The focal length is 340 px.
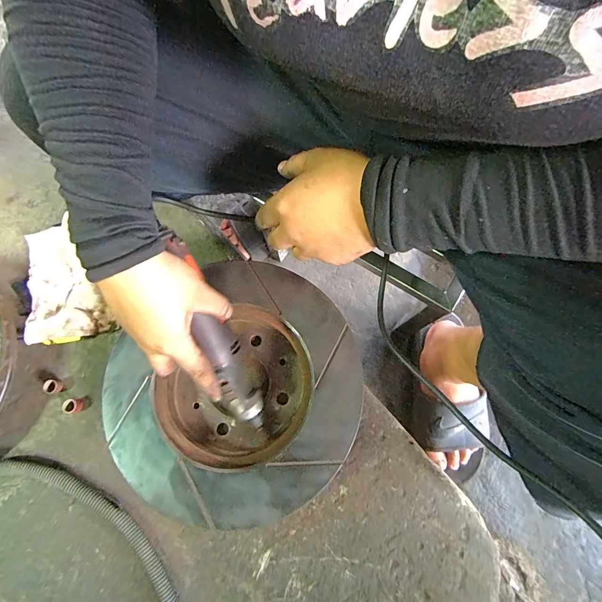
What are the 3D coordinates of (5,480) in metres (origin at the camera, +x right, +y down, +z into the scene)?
(-0.312, 0.190, 0.365)

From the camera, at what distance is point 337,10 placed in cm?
15.6

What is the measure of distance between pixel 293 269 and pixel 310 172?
40.9 cm

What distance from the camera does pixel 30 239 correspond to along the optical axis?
0.423 meters

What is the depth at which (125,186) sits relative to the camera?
24.8 cm

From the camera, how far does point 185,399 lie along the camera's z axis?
1.227ft

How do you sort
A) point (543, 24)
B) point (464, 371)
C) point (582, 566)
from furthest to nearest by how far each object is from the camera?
point (582, 566), point (464, 371), point (543, 24)

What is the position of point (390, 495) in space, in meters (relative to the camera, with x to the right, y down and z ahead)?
(0.091, 0.197, 0.349)

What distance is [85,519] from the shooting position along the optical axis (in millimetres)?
353

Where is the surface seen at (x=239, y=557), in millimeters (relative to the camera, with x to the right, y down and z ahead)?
(-61, 253, 341)

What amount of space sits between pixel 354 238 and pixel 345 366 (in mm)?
140

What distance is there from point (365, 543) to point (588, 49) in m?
0.395

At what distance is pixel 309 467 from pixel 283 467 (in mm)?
24

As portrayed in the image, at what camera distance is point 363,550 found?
33.8cm

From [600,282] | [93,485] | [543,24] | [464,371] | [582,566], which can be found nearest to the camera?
[543,24]

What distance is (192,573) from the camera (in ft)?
1.108

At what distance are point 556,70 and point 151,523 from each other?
17.95 inches

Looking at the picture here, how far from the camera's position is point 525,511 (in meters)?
0.535

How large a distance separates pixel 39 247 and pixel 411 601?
1.830ft

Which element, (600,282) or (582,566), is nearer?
(600,282)

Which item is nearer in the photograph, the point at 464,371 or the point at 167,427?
the point at 167,427

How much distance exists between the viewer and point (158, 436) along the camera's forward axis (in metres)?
0.332

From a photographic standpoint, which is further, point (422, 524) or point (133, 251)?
point (422, 524)
